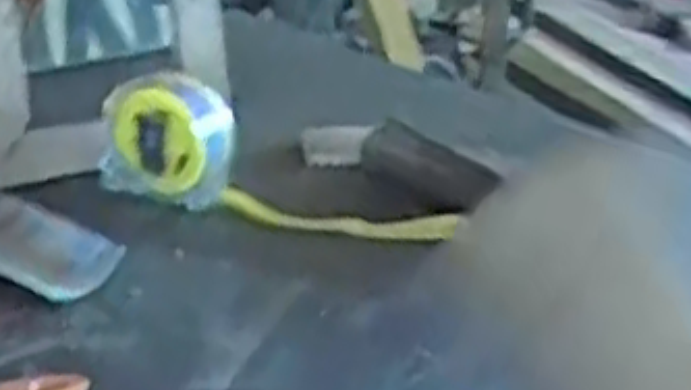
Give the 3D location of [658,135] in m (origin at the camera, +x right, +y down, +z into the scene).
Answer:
(0.583, -0.110, 2.370)

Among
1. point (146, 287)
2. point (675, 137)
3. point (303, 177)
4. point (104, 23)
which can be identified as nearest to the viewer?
point (146, 287)

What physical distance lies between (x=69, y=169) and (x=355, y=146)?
0.500ft

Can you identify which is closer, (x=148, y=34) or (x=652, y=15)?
(x=148, y=34)

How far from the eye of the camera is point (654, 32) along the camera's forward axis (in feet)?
9.129

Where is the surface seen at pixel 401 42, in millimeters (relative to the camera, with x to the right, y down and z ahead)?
(71, -195, 1625)

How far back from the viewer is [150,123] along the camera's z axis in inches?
25.36

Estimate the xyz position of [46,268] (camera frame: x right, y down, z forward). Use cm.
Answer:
(-13.7, 3.4, 58.6)

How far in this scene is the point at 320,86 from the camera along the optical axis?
0.893 meters

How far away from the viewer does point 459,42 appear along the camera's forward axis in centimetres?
250.0

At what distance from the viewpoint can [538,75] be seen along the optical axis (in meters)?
2.572

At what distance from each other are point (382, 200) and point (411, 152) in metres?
0.031

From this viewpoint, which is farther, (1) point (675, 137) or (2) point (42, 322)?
(1) point (675, 137)

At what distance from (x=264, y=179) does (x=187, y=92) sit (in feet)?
0.315

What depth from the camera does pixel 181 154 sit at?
0.639 meters

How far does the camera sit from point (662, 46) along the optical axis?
2.734m

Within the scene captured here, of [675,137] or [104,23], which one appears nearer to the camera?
[104,23]

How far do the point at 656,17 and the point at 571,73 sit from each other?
1.103ft

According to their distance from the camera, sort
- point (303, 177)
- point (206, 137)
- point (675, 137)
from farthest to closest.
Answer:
point (675, 137) > point (303, 177) > point (206, 137)

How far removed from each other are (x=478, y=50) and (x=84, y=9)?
1740 mm

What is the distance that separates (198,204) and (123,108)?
6.4 centimetres

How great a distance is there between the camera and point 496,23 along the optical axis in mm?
2527

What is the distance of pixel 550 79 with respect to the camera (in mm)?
2604
